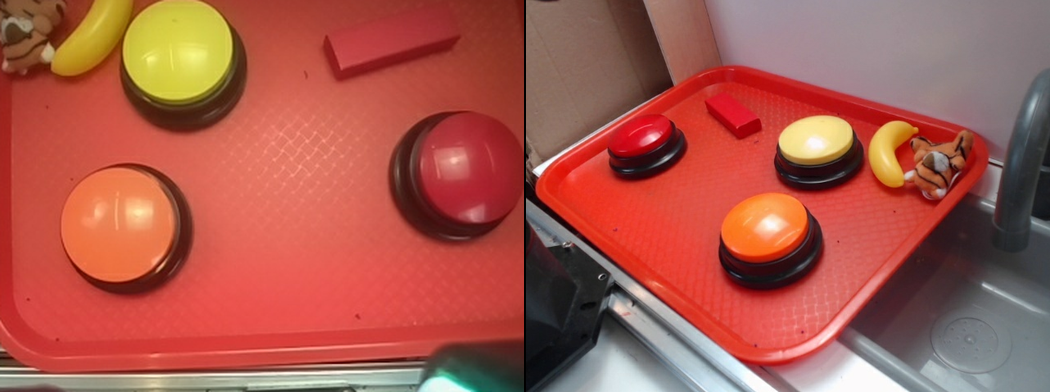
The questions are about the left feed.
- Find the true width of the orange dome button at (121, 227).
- About 7.4 centimeters.
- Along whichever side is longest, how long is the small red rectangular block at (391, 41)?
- About 9.7 centimeters.
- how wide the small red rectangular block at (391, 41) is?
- About 3.4 centimeters.
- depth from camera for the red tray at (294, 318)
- About 30.1 centimeters.
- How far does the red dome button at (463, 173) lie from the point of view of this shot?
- About 27.2 centimeters.
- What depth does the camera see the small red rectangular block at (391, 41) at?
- About 30.2 centimeters.
